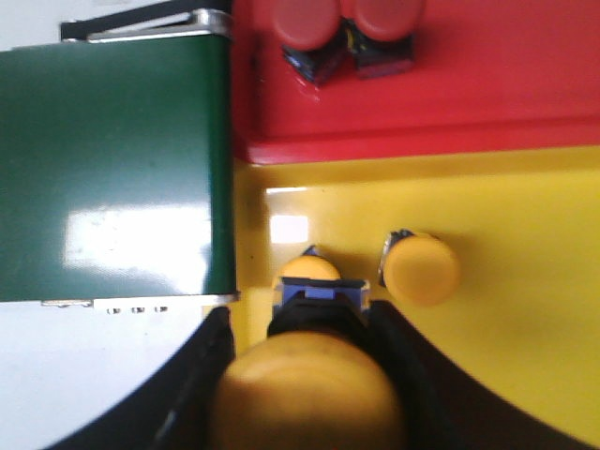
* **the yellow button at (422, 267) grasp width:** 1.5 inches
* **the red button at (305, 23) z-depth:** 9.7 inches
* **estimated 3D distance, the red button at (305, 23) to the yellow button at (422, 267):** 5.6 inches
